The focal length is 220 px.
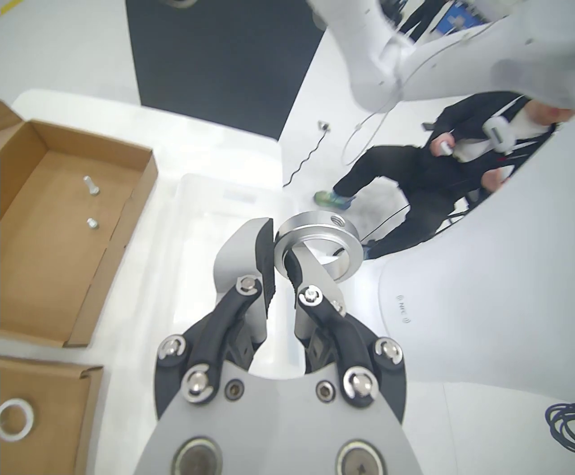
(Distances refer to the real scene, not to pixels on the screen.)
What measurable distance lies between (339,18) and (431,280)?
40.4 centimetres

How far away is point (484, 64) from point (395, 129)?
2.64 m

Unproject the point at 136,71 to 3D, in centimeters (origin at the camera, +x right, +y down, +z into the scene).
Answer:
(-65.0, -76.5, 90.9)

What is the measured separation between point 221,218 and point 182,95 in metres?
0.97

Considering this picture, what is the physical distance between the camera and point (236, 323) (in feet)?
0.26

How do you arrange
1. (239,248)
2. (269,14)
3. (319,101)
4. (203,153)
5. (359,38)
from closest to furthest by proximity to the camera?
(239,248) < (359,38) < (203,153) < (269,14) < (319,101)

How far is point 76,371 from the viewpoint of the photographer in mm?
220

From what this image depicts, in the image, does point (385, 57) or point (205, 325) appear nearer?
point (205, 325)

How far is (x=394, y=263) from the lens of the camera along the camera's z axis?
33.3 cm

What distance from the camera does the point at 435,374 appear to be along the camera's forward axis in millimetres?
281

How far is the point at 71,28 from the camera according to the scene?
4.906ft

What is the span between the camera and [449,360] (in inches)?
9.80

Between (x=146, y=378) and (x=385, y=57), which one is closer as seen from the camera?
(x=146, y=378)

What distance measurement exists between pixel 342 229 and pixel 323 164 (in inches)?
69.60

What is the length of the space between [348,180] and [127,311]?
127.7 cm

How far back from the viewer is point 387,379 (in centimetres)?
6.5

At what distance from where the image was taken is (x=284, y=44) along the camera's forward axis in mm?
840

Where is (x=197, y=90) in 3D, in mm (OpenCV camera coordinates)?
(-401, -729, 1008)

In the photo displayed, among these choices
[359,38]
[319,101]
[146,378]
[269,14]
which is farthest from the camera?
[319,101]

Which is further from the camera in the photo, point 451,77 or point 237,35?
point 237,35

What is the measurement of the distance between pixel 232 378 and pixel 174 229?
383 mm

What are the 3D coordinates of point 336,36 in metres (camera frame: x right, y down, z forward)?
(0.095, -0.347, 0.344)

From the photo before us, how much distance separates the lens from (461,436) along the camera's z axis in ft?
3.90
